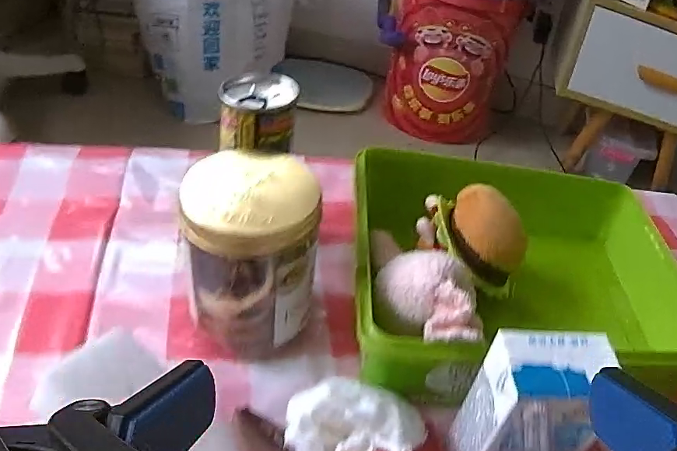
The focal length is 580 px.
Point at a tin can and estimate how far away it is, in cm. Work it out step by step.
Position in the image: (260, 114)
Opposite edges: (220, 112), (294, 112)
Size in pixels = 294 - 220 = 74 px
True size ~ 4.9 cm
Distance from the camera = focal length * true size / size in pixels = 580 * 4.9 / 74 = 38.4 cm
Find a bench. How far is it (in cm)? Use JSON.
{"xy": [19, 258], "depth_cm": 37.6}
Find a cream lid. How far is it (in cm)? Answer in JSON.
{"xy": [250, 250], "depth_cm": 30.5}
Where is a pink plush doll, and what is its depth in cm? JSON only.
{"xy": [431, 289], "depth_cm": 33.0}
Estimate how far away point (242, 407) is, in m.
0.333
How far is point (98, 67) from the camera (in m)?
1.214
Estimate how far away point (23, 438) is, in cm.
8.1
